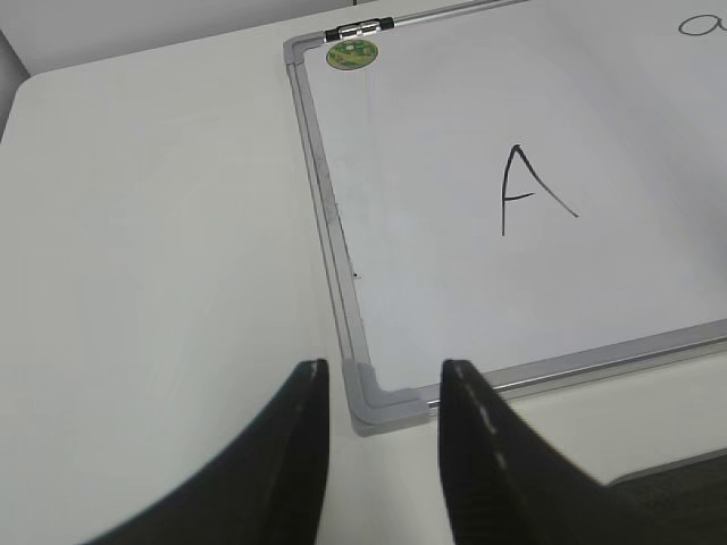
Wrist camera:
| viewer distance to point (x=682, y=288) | 15.0 inches. |
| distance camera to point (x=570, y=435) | 13.1 inches. |
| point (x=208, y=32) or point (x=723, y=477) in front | Point (x=723, y=477). |
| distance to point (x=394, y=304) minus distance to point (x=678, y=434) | 2.8 inches. |
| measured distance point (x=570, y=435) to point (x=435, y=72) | 14.6 inches. |
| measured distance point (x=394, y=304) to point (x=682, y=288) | 7.6 inches. |
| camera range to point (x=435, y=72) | 22.1 inches. |
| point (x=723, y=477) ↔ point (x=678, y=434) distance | 1.2 inches. |
